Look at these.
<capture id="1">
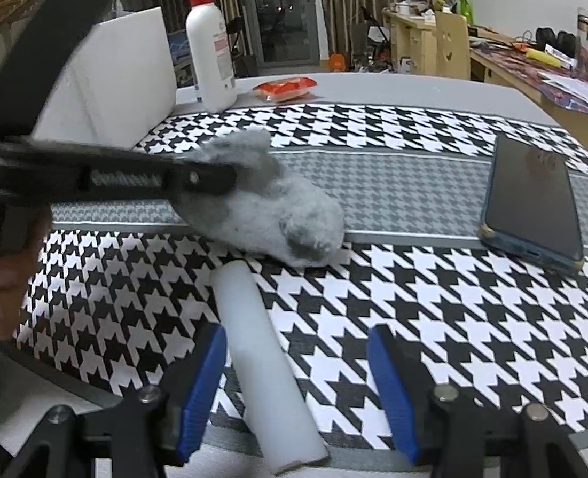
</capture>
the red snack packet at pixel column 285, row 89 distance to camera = 376 millimeters.
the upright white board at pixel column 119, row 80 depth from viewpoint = 308 millimeters.
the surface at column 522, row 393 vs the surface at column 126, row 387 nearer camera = The surface at column 522, row 393.
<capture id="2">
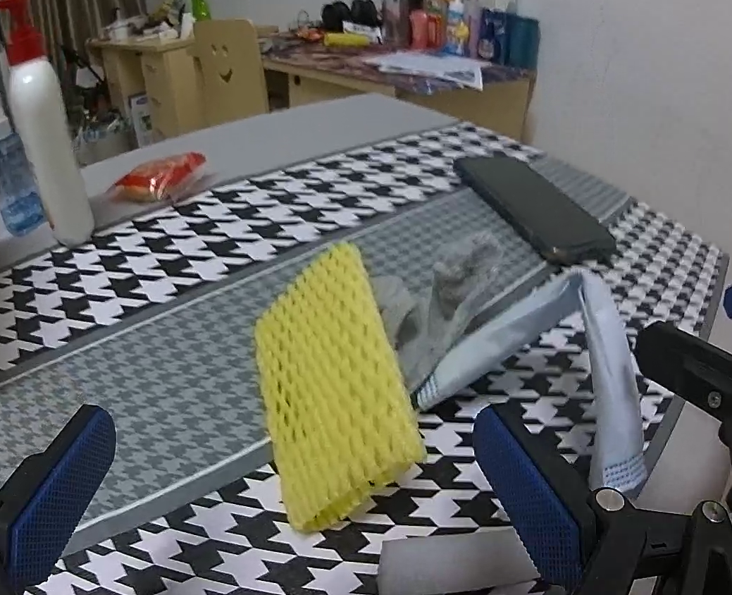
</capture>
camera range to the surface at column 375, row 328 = 160 millimeters.
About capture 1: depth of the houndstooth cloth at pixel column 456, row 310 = 149 millimeters.
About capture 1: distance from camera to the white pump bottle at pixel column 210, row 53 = 347 millimeters.
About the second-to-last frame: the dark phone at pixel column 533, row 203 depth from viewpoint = 184 millimeters.
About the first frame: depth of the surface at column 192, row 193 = 183 millimeters.
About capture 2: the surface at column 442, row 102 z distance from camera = 755 millimeters.
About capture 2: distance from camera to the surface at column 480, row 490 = 165 millimeters.
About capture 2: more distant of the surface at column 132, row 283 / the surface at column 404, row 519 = The surface at column 132, row 283.
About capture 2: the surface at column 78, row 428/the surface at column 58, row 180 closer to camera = The surface at column 78, row 428.
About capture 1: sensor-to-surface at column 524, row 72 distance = 545 millimeters.
